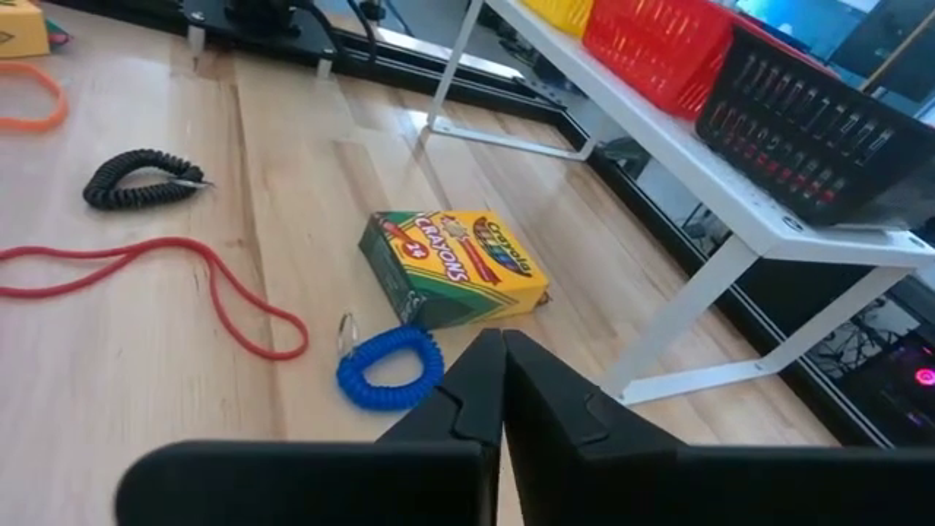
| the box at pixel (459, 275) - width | 0.10 metres. |
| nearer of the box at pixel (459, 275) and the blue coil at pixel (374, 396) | The blue coil. |
